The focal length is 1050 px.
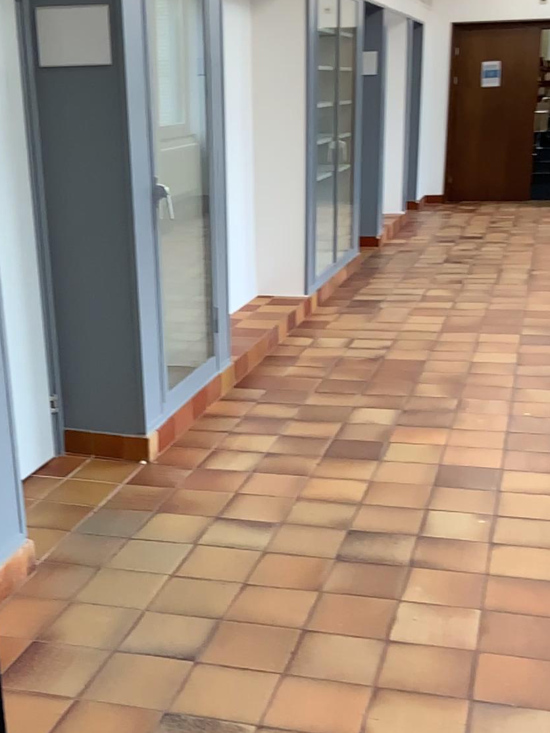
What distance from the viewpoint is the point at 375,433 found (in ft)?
15.5

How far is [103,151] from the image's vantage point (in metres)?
4.21

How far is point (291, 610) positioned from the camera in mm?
3141

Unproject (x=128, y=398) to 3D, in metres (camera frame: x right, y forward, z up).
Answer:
(-0.62, 4.42, -0.14)

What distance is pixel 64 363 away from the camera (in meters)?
4.45

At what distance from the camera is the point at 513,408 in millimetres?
4997

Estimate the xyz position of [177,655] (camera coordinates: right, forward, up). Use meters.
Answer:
(-0.27, 2.88, -0.81)

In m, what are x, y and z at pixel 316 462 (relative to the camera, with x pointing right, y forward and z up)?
(0.17, 4.38, -0.40)

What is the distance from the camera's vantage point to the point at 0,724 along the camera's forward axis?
248 cm

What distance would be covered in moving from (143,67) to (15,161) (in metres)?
0.62

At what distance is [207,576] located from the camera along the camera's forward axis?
3370mm

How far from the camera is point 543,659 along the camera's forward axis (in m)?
2.85

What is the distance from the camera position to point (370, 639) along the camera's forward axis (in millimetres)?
2965
